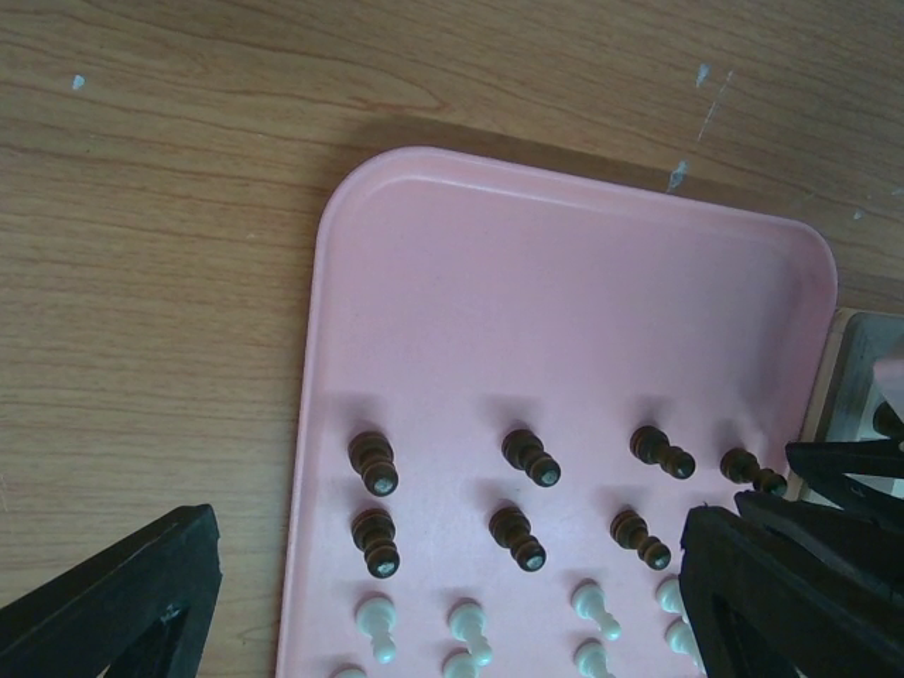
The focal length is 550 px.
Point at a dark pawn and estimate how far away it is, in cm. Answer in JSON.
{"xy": [629, 528], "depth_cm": 23.8}
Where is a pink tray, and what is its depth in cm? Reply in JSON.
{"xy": [495, 297], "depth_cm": 20.5}
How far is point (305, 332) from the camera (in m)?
0.191
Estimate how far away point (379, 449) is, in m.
0.194
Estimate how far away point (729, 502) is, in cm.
26.1
